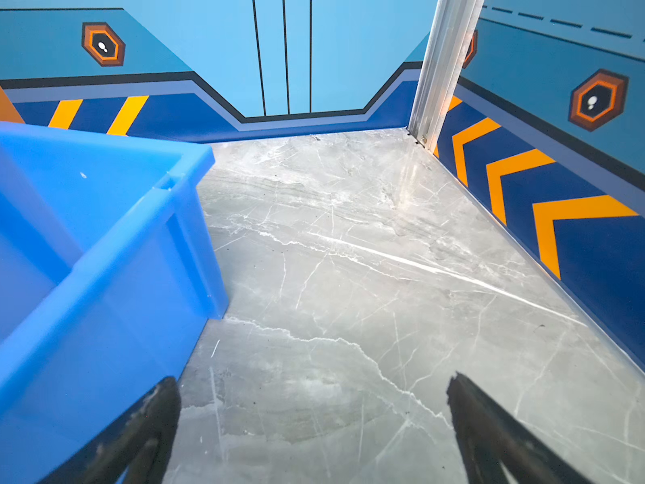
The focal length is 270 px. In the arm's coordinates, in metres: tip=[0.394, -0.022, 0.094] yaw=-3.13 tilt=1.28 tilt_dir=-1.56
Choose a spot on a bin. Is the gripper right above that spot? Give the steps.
Bin: at (79, 284)
Spot straight below the gripper: (309, 447)
Gap right in the image ~ -0.077 m
Gap up in the image ~ 0.021 m
Image right, in the arm's axes = (cos(yaw), sin(yaw)) = (cos(-3.13), sin(-3.13)) = (-1.000, -0.012)
Image up, in the arm's axes = (-sin(yaw), cos(yaw)) = (0.012, -1.000)
Move = gap right * image right + gap up * image up = -0.077 * (-1.000, -0.012) + 0.021 * (0.012, -1.000) = (0.077, -0.020) m
Goal = tip + move = (0.394, -0.022) + (0.077, -0.020) = (0.471, -0.042) m
Length of the move = sqrt(0.077**2 + (-0.020)**2) = 0.080 m
Lined up (within 0.02 m)? 0.080 >= 0.02, so no
